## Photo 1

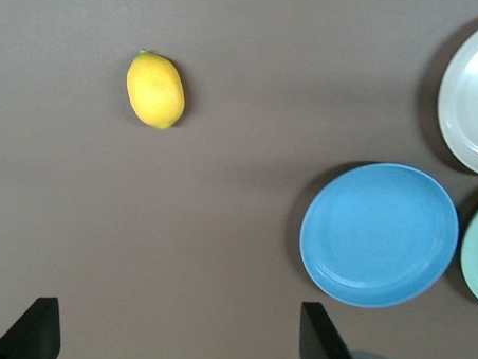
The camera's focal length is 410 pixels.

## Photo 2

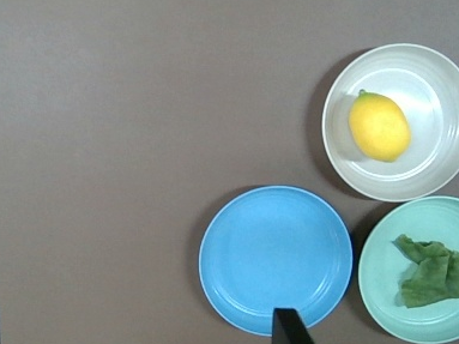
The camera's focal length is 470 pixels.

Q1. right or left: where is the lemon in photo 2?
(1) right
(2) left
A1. (1)

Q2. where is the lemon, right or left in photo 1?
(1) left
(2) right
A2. (1)

